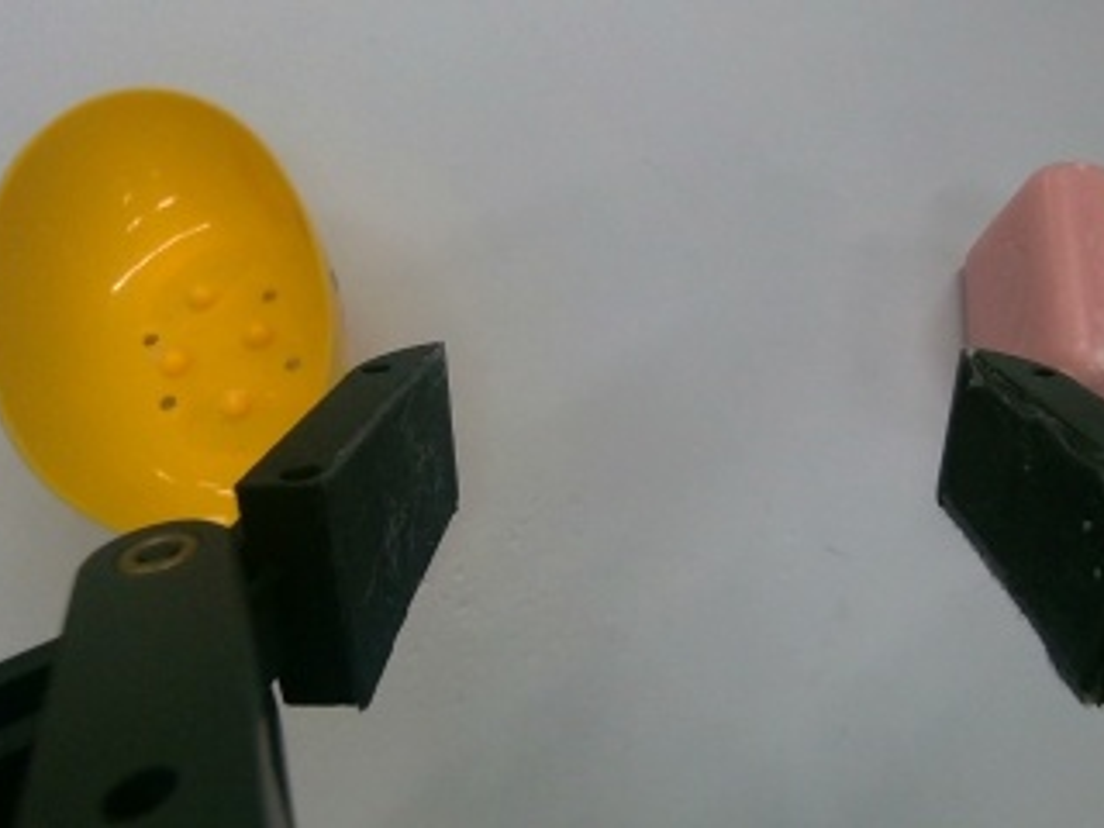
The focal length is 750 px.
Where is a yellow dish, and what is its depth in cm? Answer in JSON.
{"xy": [153, 301], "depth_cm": 20.3}
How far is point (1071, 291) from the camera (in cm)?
20.3
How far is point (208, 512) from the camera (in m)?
0.178
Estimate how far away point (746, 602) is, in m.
0.209
